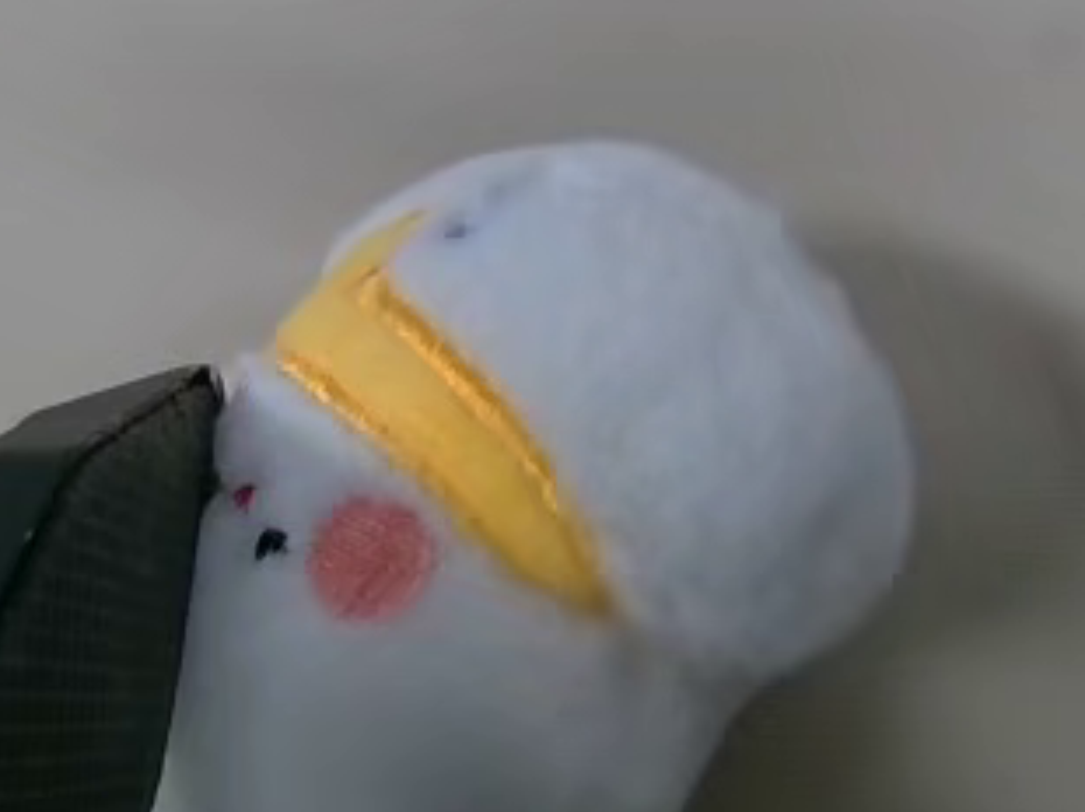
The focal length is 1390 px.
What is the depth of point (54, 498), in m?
0.073
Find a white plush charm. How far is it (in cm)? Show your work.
Location: (568, 470)
Endpoints: (270, 346), (707, 755)
Span in the image = sqrt((707 - 270)^2 + (755 - 346)^2) = 599 px
True span: about 4.4 cm
Depth = focal length * true span / span in the image = 1390 * 4.4 / 599 = 10.2 cm
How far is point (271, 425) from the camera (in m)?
0.101
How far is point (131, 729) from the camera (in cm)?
8.1
